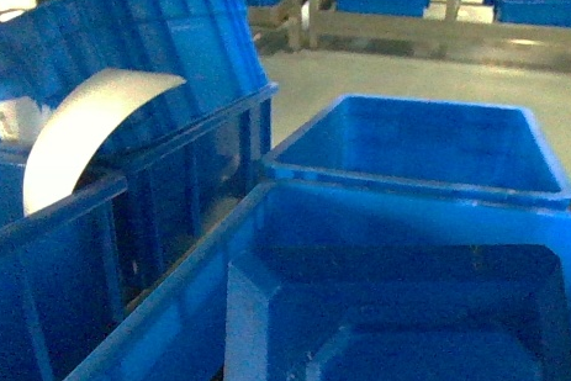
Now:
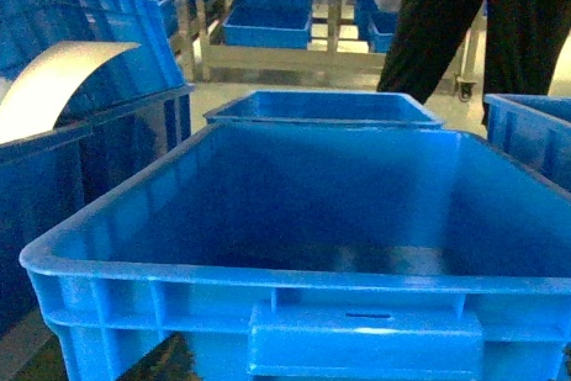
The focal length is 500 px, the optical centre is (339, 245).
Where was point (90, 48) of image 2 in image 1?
[128, 83]
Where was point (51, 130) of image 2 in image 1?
[69, 195]
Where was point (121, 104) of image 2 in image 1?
[173, 136]
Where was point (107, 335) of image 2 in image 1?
out of view
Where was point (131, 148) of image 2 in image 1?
[188, 181]
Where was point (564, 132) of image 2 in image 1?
out of view
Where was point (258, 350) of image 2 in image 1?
out of view
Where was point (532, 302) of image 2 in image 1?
out of view
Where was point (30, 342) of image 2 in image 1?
out of view
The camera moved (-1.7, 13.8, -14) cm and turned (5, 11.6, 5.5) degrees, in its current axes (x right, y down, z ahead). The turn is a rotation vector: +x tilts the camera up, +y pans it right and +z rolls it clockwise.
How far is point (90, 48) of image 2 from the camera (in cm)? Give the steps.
Match in image 1: (128, 83)
Lens distortion: small
Corrected for the turn = (128, 83) rotated by (-5, -11.6, -5.5) degrees = (-12, 142)
Shift in x = -12 − 90 = -102 px
Pixels from centre = -12 − 339 = -351 px
Depth = (focal length × move right − pixels from centre × move ahead) ÷ shift = (500 × (-1.7) − (-351) × (-14)) ÷ (-102) = (-850 − 4914) ÷ (-102) = -5764 ÷ (-102) = 56.5 cm
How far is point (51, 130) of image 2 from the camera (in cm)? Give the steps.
Match in image 1: (69, 195)
Lens distortion: small
Corrected for the turn = (69, 195) rotated by (-5, -11.6, -5.5) degrees = (-81, 270)
Shift in y = 270 − 130 = 140 px
Pixels from centre = 270 − 245 = 25 px
Depth = (focal length × move down − pixels from centre × move ahead) ÷ shift = (500 × 13.8 − 25 × (-14)) ÷ 140 = (6900 − (-350)) ÷ 140 = 7250 ÷ 140 = 51.8 cm
